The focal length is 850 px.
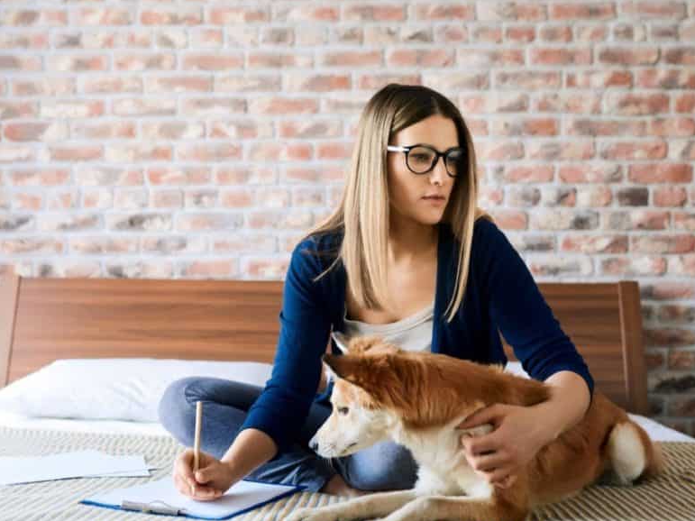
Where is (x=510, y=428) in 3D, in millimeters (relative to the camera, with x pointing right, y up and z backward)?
(277, -286, -1438)

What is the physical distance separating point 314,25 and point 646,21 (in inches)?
50.6

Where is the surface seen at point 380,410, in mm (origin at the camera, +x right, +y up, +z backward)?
(56, -251, -1417)

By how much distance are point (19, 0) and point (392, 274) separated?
2.27m

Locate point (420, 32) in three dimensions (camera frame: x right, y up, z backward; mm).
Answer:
(283, 883, -3290)

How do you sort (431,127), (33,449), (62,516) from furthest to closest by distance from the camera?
1. (33,449)
2. (431,127)
3. (62,516)

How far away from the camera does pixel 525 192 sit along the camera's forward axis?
326 cm

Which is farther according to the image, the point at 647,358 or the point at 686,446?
the point at 647,358

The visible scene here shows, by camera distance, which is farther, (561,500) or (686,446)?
(686,446)

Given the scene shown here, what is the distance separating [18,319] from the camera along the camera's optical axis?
10.6 feet

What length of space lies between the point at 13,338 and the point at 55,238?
42cm

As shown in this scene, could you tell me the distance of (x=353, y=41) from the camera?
3.30 m

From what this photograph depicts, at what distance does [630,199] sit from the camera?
3246 mm

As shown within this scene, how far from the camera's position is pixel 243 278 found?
10.8 ft

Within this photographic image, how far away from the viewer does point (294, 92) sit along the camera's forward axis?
332 centimetres

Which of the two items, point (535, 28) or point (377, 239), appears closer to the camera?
point (377, 239)

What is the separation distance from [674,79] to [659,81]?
58 mm

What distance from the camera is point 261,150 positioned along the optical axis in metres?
3.32

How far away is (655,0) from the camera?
3255 millimetres

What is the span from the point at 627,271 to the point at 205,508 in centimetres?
222

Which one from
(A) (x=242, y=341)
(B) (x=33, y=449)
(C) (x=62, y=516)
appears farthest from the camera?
(A) (x=242, y=341)

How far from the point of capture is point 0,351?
321 centimetres

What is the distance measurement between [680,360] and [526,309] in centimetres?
174
